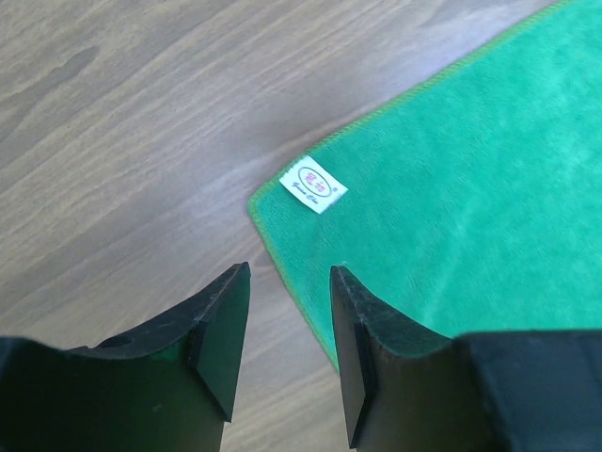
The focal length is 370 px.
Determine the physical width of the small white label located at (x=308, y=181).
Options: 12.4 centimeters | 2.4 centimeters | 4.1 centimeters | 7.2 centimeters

2.4 centimeters

